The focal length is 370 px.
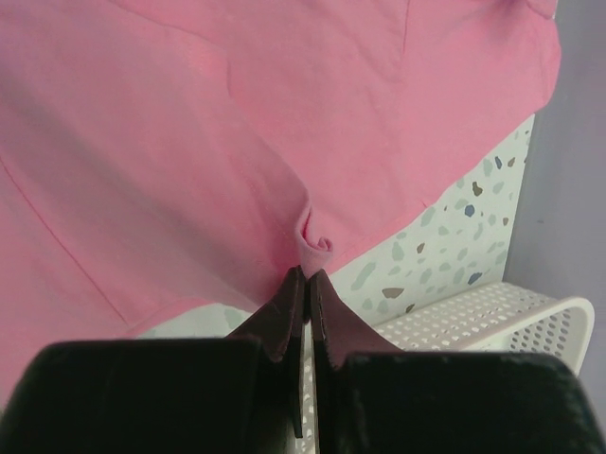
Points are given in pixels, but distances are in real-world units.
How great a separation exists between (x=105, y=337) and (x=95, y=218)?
0.271 feet

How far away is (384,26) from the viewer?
0.846 feet

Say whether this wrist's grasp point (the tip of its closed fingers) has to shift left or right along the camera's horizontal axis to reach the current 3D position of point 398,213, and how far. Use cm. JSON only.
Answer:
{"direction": "right", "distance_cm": 7.8}

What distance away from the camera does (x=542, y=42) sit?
329 millimetres

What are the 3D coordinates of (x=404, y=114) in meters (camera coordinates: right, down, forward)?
(0.074, -0.093, 0.293)

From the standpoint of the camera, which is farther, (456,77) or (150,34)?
(456,77)

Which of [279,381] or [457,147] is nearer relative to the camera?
[279,381]

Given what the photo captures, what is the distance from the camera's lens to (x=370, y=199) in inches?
12.09

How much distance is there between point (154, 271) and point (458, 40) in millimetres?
285

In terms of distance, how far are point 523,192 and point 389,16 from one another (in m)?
0.25

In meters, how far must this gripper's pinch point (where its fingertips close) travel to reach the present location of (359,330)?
0.07

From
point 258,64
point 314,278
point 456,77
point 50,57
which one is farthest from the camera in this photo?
point 456,77

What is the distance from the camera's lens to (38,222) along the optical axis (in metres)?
0.21

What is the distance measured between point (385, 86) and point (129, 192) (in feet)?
0.63

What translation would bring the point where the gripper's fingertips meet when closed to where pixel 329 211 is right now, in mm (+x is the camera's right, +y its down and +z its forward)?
(17, -35, 144)

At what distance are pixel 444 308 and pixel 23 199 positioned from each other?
1.165ft

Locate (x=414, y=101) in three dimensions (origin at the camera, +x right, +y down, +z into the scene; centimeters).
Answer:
(8.2, -10.3, 29.2)

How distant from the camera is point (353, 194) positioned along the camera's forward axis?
0.30 m

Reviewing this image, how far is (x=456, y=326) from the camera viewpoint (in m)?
0.34

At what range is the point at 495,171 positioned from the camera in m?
0.37

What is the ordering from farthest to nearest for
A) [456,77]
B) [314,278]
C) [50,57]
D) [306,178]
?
[456,77]
[306,178]
[50,57]
[314,278]

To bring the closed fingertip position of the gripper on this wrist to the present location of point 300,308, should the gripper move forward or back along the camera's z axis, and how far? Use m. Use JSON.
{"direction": "back", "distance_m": 0.044}

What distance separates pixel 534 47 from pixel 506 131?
7.5cm

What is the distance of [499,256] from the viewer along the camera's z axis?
42.3 cm

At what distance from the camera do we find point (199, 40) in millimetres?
211

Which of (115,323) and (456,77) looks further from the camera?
(456,77)

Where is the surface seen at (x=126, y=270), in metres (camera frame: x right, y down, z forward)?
(-0.117, 0.024, 0.235)
